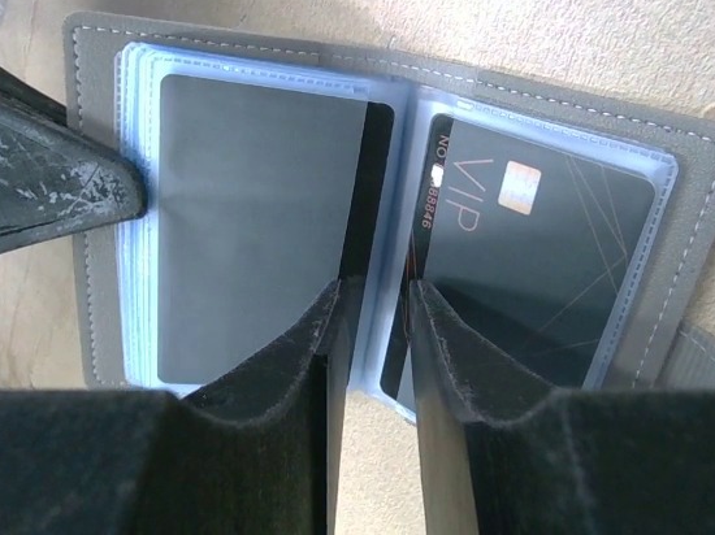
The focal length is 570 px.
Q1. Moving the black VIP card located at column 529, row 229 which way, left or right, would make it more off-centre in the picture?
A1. Right.

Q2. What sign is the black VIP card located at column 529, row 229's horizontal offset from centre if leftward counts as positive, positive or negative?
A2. Negative.

